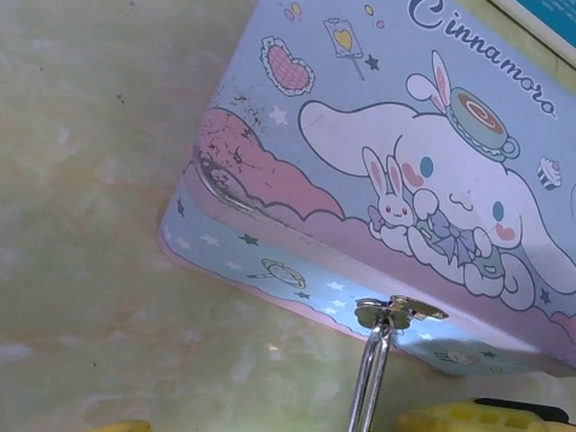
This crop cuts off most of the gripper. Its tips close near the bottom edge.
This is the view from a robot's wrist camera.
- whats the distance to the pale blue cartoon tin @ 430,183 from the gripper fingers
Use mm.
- Around 96 mm.
